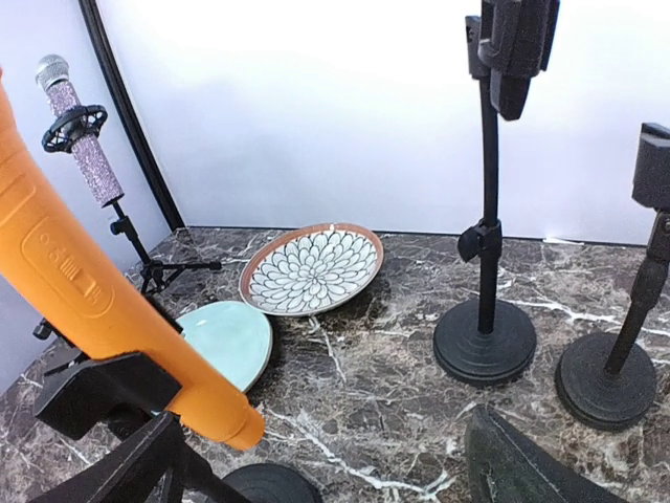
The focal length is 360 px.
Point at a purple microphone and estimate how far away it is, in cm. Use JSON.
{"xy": [52, 78], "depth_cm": 33.6}
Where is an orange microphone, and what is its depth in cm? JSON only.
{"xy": [52, 261], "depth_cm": 9.0}
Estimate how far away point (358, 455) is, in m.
0.28
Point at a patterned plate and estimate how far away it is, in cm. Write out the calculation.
Position in the image: (317, 266)
Opposite edges: (240, 288), (382, 252)
Span in the image = sqrt((382 - 240)^2 + (288 - 252)^2) = 146 px
Physical span: about 20.2 cm
Distance from the camera = focal length * physical span / span in the image = 360 * 20.2 / 146 = 49.8 cm
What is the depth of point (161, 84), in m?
0.64
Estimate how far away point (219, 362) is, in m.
0.42
